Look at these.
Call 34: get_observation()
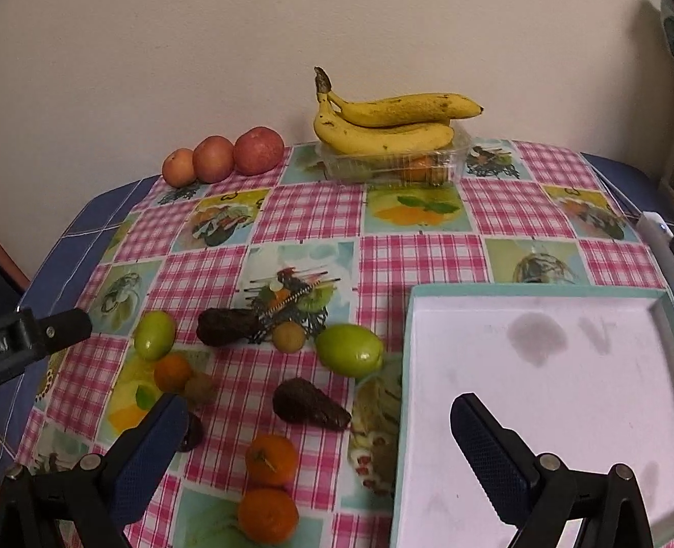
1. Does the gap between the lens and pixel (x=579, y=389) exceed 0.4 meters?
nope
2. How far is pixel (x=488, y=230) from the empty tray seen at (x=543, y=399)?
0.178 meters
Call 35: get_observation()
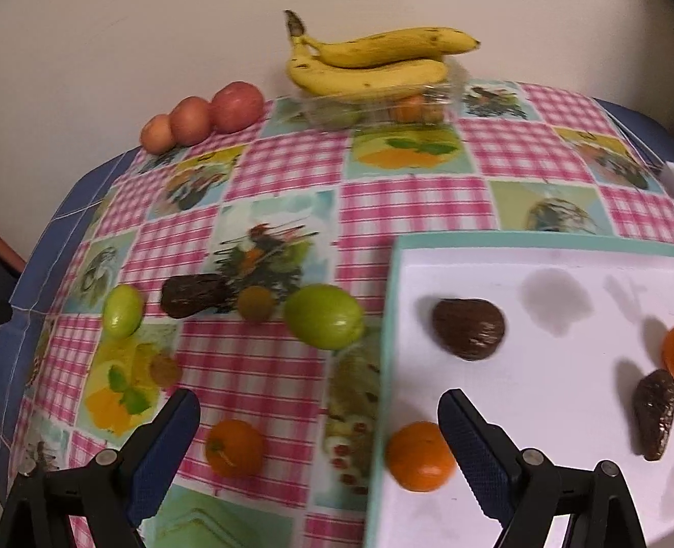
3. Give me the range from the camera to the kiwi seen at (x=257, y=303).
0.207 meters
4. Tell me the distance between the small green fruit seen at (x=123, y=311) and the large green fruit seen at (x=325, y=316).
0.183 meters
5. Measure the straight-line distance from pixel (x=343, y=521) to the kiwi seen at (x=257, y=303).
0.150 meters
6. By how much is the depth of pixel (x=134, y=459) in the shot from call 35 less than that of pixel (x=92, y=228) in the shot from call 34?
0.444 meters
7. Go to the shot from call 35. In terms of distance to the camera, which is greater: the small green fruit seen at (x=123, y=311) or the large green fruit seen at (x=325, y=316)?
the small green fruit
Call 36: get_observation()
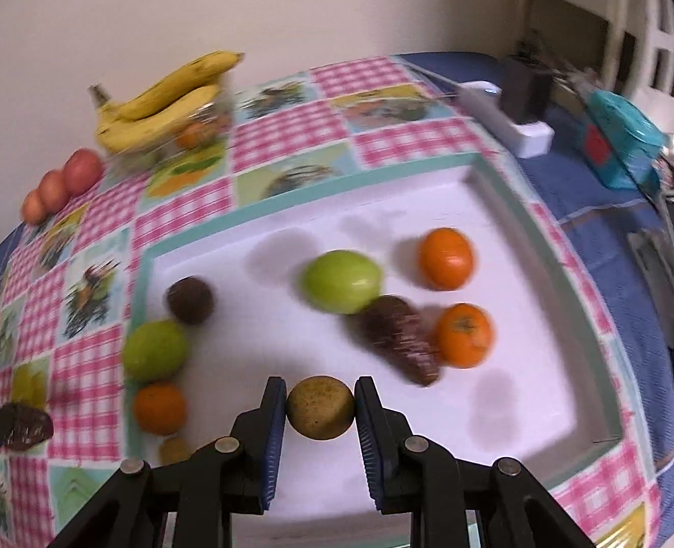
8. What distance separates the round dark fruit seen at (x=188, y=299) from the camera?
0.195 meters
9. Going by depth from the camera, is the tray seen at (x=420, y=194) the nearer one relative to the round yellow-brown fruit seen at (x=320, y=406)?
nope
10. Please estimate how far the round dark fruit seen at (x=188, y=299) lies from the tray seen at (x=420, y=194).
0.194 meters
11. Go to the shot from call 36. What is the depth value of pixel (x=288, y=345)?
0.195 meters
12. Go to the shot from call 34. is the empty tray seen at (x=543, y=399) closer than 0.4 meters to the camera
yep
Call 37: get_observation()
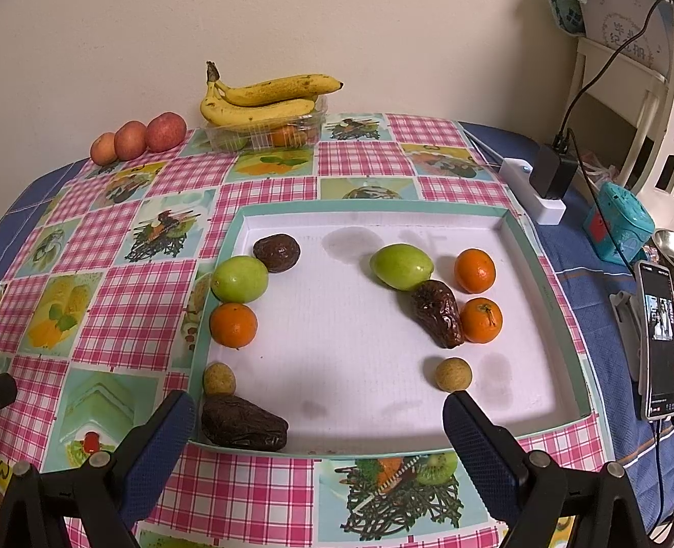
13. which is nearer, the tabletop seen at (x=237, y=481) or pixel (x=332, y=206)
the tabletop seen at (x=237, y=481)
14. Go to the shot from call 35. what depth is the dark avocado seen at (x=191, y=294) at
0.218 meters
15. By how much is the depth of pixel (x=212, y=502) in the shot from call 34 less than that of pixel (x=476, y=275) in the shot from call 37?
0.075 meters
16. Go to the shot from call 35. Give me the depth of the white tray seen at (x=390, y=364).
0.157 meters
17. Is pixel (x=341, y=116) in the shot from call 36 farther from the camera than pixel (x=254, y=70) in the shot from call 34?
nope
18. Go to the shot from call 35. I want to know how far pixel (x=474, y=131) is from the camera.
0.288 meters
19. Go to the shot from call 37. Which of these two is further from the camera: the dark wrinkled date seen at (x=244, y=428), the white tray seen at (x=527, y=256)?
the white tray
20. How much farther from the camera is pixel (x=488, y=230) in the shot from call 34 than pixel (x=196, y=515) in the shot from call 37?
0.153 meters
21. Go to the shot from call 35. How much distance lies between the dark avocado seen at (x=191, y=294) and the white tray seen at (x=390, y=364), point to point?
0.154 meters
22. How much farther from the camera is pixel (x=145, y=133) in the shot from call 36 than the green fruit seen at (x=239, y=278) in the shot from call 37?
0.067 meters
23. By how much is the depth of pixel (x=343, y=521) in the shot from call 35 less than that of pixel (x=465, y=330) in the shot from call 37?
0.092 meters
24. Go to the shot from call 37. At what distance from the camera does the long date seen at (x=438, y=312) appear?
0.225 meters
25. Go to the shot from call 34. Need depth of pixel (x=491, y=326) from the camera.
0.236 meters
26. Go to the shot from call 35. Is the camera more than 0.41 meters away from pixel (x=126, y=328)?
nope
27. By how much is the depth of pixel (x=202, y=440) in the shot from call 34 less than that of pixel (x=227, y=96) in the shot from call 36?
0.123 meters
